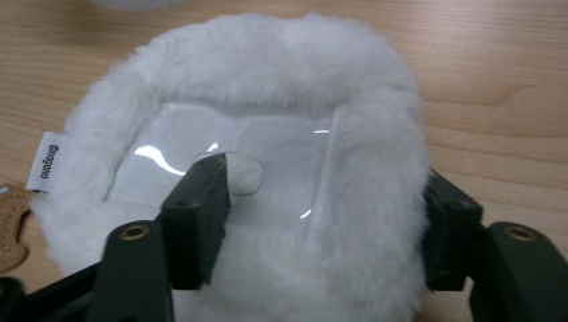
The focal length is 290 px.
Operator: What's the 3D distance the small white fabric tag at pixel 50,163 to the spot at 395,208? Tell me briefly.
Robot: Roughly 13.0 centimetres in a straight line.
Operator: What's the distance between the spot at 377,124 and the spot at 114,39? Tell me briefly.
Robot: Approximately 17.7 centimetres.
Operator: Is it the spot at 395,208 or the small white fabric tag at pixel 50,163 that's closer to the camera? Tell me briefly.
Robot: The spot at 395,208, by the look of it.
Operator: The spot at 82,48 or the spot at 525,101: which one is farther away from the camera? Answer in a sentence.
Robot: The spot at 82,48 is the farther one.
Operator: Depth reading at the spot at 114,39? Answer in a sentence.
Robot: Its depth is about 18.3 centimetres.
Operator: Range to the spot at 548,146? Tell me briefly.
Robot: Roughly 10.8 centimetres from the viewpoint.
